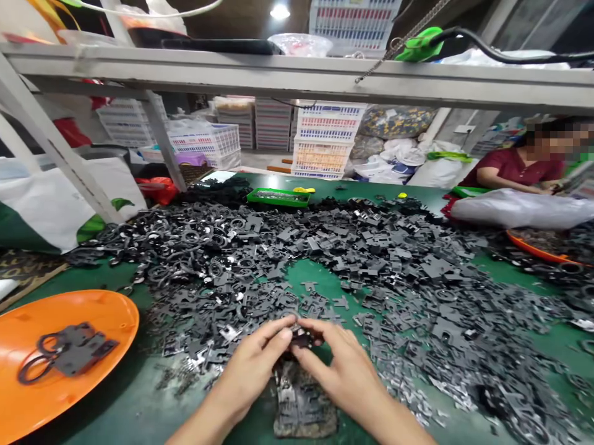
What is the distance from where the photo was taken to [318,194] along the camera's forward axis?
0.94 meters

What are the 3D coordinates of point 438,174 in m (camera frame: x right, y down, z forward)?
(1.444, -0.654, 2.076)

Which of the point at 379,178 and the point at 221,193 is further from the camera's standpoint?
the point at 379,178

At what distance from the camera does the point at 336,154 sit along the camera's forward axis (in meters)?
2.04

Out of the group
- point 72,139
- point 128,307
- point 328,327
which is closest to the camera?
point 328,327

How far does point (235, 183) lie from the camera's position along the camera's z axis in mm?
977

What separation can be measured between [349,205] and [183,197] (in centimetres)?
65.9

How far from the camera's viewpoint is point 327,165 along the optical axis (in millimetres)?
2099

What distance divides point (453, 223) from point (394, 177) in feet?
6.07

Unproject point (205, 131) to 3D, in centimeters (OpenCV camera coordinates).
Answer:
(-113.2, -150.3, 230.9)

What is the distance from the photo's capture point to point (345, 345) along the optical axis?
0.806ft

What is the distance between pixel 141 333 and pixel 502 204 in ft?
3.39

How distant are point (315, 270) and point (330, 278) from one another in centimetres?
4.4

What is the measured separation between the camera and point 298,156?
2.13m

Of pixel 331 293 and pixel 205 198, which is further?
pixel 205 198

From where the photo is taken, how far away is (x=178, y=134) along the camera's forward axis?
229.3 centimetres

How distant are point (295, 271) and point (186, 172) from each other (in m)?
0.96

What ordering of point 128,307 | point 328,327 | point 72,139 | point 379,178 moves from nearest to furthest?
point 328,327 < point 128,307 < point 72,139 < point 379,178

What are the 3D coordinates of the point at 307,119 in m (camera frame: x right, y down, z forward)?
(0.093, -1.273, 1.793)

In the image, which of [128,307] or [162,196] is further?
[162,196]

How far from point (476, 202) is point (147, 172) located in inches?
66.23

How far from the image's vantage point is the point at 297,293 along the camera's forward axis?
0.44 metres

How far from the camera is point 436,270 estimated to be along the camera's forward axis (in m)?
0.46
